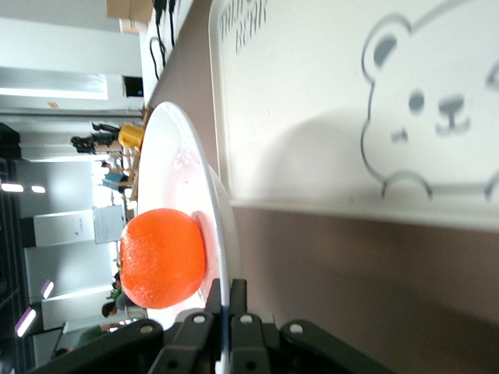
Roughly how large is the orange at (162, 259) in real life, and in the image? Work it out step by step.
Physical size ≈ 7.0 cm
Endpoints: (162, 209), (162, 308)
Size in pixels = 308 - 209 = 99 px
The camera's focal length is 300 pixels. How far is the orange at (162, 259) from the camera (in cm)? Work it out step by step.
Depth = focal length * physical size / size in pixels = 300 * 7.0 / 99 = 21.2 cm
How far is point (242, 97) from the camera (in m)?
0.35
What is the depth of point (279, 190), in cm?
29.4
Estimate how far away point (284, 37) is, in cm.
26.6
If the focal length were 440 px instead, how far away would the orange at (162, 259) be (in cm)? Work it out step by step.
Depth = focal length * physical size / size in pixels = 440 * 7.0 / 99 = 31.1 cm
